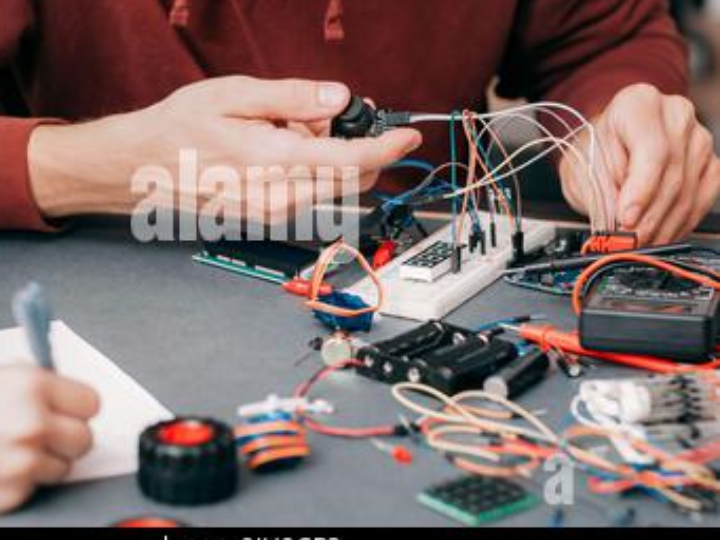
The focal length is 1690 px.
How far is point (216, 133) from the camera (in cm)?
120.6
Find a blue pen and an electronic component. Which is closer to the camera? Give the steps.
Blue pen: at (34, 323), depth: about 92.3 cm
Electronic component: at (448, 281), depth: about 117.5 cm
Depths: 92.3 < 117.5
Answer: blue pen
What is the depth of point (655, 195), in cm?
126.7
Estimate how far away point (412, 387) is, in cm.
102.3
